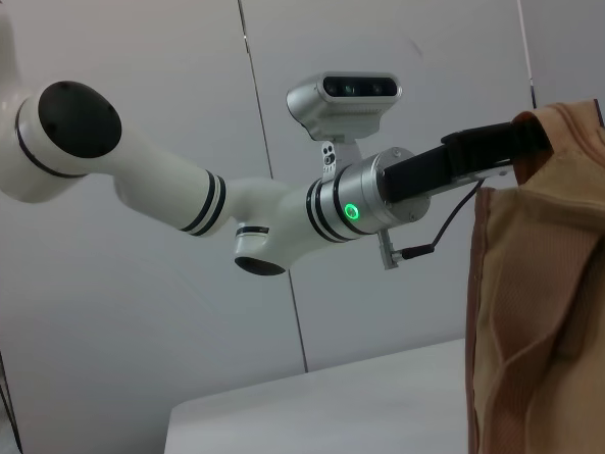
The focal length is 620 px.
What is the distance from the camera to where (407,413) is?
0.657 meters

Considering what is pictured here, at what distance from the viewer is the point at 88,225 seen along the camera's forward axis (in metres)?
0.839

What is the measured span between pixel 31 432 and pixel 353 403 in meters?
0.444

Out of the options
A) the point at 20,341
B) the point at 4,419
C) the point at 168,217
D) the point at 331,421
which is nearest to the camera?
the point at 168,217

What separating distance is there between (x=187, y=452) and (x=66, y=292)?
1.006 feet

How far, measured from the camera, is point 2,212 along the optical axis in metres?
0.821

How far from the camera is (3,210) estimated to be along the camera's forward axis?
0.822 meters

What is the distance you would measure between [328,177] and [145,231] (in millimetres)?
440

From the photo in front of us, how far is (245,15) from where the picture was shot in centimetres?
86.3

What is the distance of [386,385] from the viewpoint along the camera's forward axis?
0.758 metres

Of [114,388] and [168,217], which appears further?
[114,388]

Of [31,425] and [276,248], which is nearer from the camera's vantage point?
[276,248]

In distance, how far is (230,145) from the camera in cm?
86.4

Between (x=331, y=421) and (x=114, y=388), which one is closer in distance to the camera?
(x=331, y=421)

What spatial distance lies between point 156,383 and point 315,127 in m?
0.525

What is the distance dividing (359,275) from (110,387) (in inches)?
14.94

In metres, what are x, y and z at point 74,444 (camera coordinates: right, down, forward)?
(-0.308, 0.295, 0.842)

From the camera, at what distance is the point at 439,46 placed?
0.907 m

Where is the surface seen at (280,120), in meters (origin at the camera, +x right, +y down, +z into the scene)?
(-0.032, -0.150, 0.874)

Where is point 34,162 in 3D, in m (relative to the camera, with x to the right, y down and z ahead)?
(-0.196, -0.047, 0.455)

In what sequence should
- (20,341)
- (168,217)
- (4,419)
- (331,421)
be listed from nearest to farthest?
1. (168,217)
2. (331,421)
3. (20,341)
4. (4,419)

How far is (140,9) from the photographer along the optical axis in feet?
2.758
